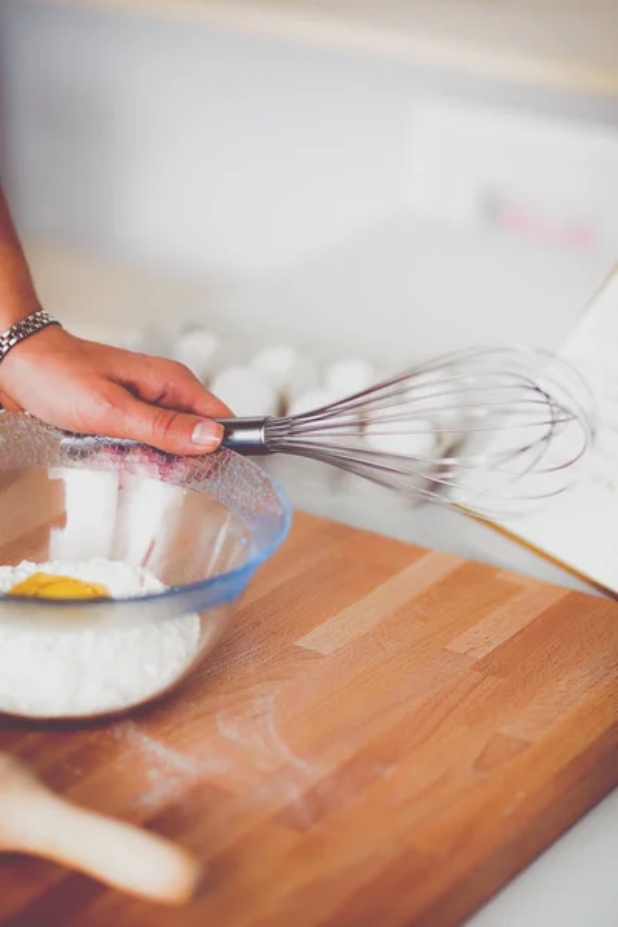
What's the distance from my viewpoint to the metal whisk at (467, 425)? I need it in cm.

~111.3 cm.

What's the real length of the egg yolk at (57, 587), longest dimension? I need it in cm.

~4.5 cm.

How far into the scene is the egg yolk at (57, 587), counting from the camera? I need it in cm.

~85.3 cm.

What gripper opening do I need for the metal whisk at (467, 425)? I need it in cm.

~8.6 cm.

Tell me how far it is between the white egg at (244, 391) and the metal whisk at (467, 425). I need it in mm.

~138 mm.

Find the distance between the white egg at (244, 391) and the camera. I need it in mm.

~1105 mm.

